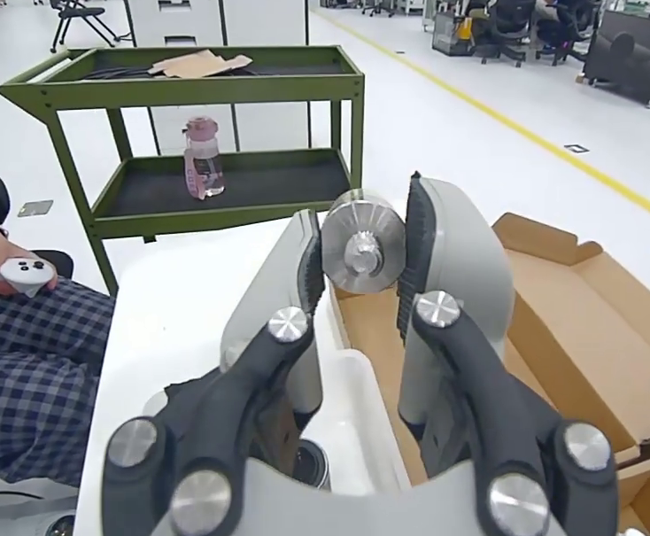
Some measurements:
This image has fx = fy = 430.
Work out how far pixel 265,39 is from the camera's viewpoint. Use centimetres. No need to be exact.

174 cm.

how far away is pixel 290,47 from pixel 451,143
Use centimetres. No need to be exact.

155 cm.

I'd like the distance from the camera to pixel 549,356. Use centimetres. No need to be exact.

45 cm.

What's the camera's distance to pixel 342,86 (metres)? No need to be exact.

0.87 m.

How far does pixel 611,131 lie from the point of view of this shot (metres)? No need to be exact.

2.48 m.

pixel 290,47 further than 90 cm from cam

Yes.

